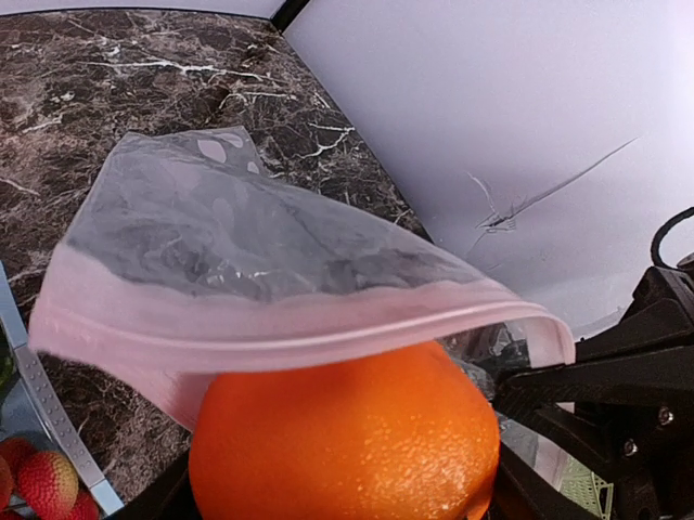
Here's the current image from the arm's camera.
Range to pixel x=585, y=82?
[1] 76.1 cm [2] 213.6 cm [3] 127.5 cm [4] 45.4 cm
4
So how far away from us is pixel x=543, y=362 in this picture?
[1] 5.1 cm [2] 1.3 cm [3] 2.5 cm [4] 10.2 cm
4
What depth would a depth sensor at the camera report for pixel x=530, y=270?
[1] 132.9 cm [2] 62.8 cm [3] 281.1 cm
2
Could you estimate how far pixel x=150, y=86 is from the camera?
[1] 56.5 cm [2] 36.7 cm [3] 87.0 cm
2
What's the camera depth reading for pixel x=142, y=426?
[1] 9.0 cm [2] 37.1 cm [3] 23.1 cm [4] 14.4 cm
3
